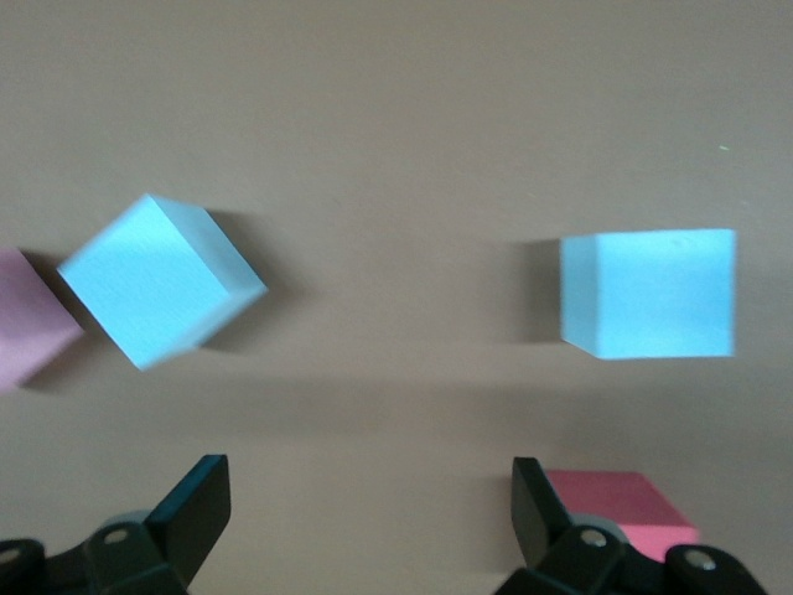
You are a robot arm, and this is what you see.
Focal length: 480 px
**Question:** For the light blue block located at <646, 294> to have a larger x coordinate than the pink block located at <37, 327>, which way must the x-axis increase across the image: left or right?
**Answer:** right

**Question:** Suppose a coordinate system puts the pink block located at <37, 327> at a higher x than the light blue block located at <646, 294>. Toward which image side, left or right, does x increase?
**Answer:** left

